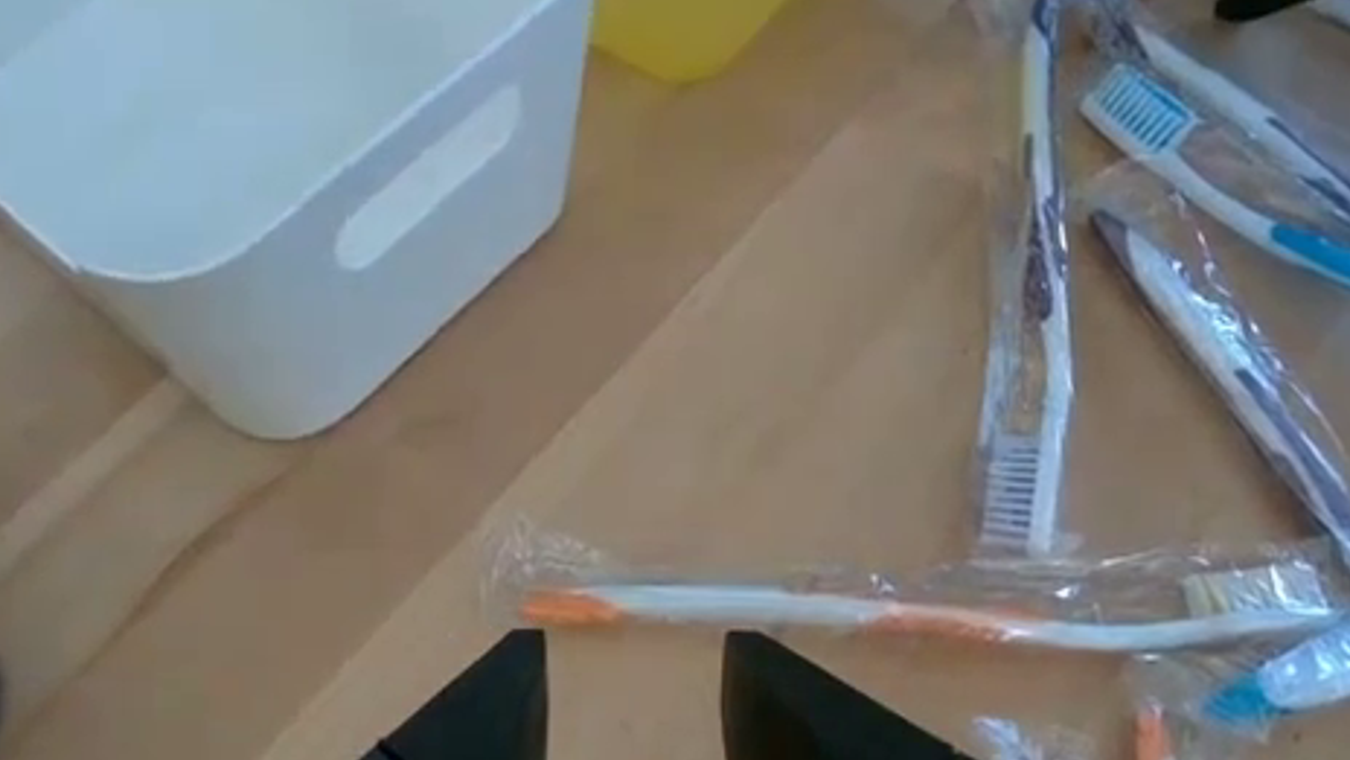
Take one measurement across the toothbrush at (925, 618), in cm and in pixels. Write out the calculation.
Actual size ≈ 17.5 cm
Opposite edges: (525, 602), (1304, 634)
Size in the image = √((1304 − 525)² + (634 − 602)²) = 780 px
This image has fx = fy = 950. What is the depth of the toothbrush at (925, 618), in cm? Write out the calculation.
Distance = focal length × actual size / size in the image = 950 × 17.5 / 780 = 21.3 cm
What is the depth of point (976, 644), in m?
0.217
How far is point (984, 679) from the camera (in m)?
0.214
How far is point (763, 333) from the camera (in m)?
0.254
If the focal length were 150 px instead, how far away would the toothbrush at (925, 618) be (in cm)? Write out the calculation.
Distance = focal length × actual size / size in the image = 150 × 17.5 / 780 = 3.4 cm
